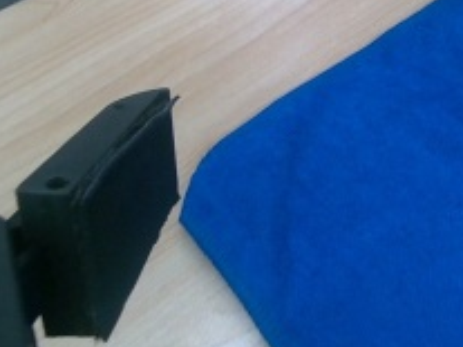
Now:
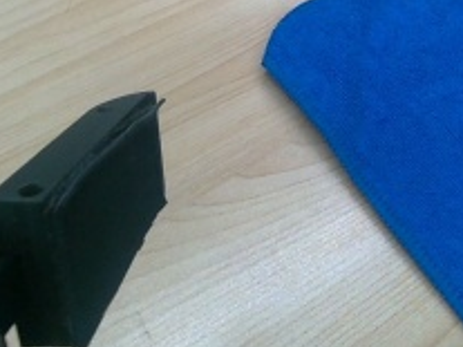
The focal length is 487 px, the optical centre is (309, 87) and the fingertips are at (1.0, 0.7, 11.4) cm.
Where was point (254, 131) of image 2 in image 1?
[174, 301]
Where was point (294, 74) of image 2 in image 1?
[213, 232]
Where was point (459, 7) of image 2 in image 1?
[396, 120]
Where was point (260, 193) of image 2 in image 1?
out of view
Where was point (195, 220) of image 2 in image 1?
out of view
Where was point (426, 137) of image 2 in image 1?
[360, 291]
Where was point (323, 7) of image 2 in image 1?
[246, 140]
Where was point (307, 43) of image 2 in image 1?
[229, 188]
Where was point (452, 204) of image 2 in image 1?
out of view
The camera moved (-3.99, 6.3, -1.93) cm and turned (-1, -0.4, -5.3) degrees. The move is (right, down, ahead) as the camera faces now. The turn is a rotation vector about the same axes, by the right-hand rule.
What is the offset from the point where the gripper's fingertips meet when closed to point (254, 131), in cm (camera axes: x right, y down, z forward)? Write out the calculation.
Same point in image 1: (174, 301)
Lens distortion: small
Without the rotation = (174, 301) rotated by (1, 0.4, 5.3) degrees = (160, 277)
Shift in y = 277 - 131 = 146 px
Pixels from centre = 277 - 87 = 190 px
Depth = (focal length × move down - pixels from centre × move ahead) / shift = (487 × 6.3 - 190 × (-1.93)) / 146 = (3068.1 - (-366.7)) / 146 = 3434.8 / 146 = 23.5 cm
Right of the camera = (x - centre x) × depth / focal length = (254 - 309) × 23.5 / 487 = -2.7 cm
Down from the camera = (y - centre y) × depth / focal length = (131 - 87) × 23.5 / 487 = 2.1 cm
From the fingertips = (right, down, depth) - fingertips = (-2.7, 2.1, 23.5) - (1.0, 0.7, 11.4) = (-3.7, 1.4, 12.1) cm
Would closing now pinch that exact spot? no
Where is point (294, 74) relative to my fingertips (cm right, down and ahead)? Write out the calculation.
Same point in image 1: (213, 232)
Lens distortion: small
Without the rotation = (213, 232) rotated by (1, 0.4, 5.3) degrees = (204, 213)
Shift in y = 213 - 74 = 139 px
Pixels from centre = 213 - 87 = 126 px
Depth = (focal length × move down - pixels from centre × move ahead) / shift = (487 × 6.3 - 126 × (-1.93)) / 139 = (3068.1 - (-243.18)) / 139 = 3311.28 / 139 = 23.8 cm
Right of the camera = (x - centre x) × depth / focal length = (294 - 309) × 23.8 / 487 = -0.7 cm
Down from the camera = (y - centre y) × depth / focal length = (74 - 87) × 23.8 / 487 = -0.6 cm
From the fingertips = (right, down, depth) - fingertips = (-0.7, -0.6, 23.8) - (1.0, 0.7, 11.4) = (-1.7, -1.3, 12.4) cm
Would closing now pinch that exact spot? no
